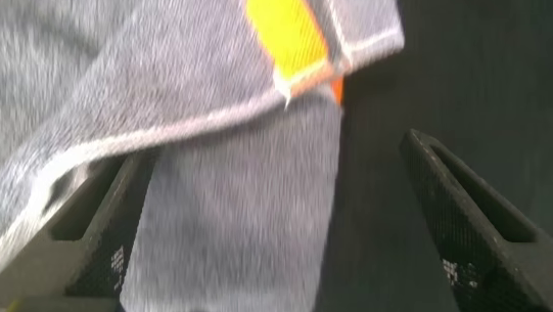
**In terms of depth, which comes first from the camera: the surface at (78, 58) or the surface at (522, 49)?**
the surface at (78, 58)

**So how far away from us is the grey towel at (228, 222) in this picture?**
12.9 cm

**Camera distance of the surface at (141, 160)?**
10.5 cm

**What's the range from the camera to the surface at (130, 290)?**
12.5 cm

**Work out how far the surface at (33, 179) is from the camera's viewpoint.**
11.0 cm

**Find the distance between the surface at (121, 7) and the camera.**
13.3 cm

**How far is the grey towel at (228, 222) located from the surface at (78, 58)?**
8.7 cm

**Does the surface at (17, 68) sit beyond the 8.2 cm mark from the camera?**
yes

